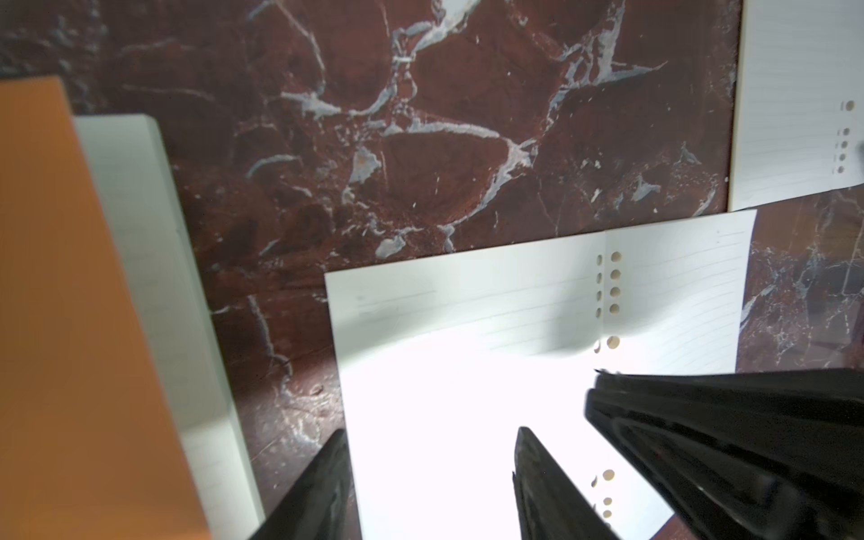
If the next step is grabbing the page at (121, 141), which way, left or right in the camera image, should the gripper head?
A. left
B. right
Answer: A. left
To slide the page at (121, 141) to the nearest side edge of the photo, which way should it move, left or right?
A. right
B. left
Answer: B. left
If the gripper traveled in a straight line from the camera to each object, which trip would be longer, the notebook at (475, 338) or the page at (121, 141)?
A. the notebook
B. the page
Answer: A. the notebook
